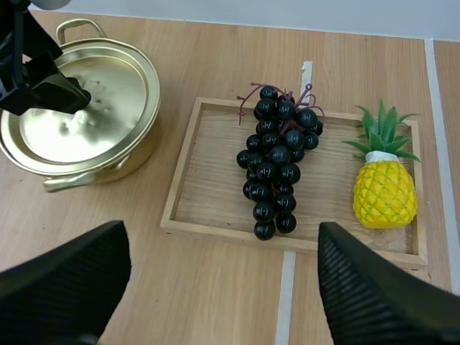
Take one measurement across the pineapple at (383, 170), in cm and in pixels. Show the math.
Actual size ~ 11.9 cm
Opposite edges: (379, 109), (388, 226)
Size in pixels = sqrt((388 - 379)**2 + (226 - 109)**2) = 117 px
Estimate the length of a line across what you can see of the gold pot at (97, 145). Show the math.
Actual size ~ 16.5 cm
Opposite edges: (43, 175), (135, 47)
Size in pixels = sqrt((135 - 43)**2 + (175 - 47)**2) = 158 px
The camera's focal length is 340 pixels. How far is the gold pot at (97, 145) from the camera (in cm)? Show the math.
Distance = focal length * actual size / size in pixels = 340 * 16.5 / 158 = 35.5 cm
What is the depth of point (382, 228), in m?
0.32
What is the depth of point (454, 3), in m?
0.42
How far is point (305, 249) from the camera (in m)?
0.33
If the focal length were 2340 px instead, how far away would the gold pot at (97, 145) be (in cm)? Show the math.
Distance = focal length * actual size / size in pixels = 2340 * 16.5 / 158 = 244.4 cm
